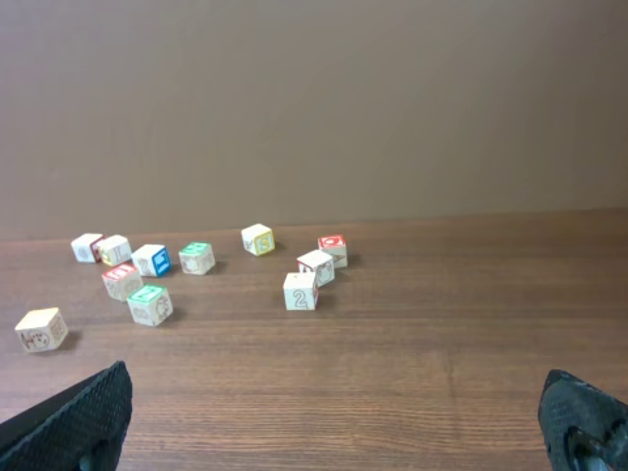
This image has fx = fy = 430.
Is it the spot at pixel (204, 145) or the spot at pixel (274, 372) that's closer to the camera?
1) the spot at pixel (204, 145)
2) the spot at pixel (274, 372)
2) the spot at pixel (274, 372)

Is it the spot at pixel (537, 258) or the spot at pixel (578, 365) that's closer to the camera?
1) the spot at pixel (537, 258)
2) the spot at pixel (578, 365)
2) the spot at pixel (578, 365)

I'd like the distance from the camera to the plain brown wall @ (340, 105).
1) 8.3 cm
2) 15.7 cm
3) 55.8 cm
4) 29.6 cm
3) 55.8 cm

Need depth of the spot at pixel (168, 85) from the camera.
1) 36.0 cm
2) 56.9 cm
2) 56.9 cm

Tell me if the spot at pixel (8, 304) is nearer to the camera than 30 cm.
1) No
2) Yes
1) No

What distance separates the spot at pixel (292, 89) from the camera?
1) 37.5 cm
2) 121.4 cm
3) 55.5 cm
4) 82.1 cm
3) 55.5 cm

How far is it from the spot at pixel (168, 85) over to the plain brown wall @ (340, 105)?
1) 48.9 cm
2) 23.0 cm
2) 23.0 cm

